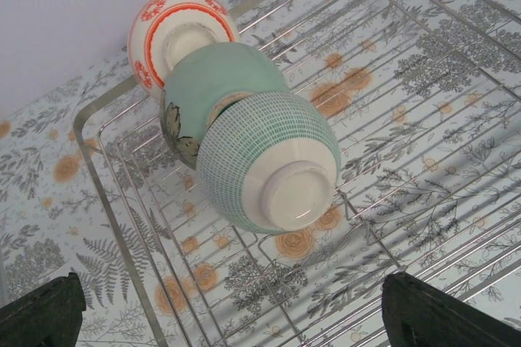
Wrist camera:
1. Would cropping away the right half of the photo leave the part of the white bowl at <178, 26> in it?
Yes
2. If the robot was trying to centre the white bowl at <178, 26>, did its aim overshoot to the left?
No
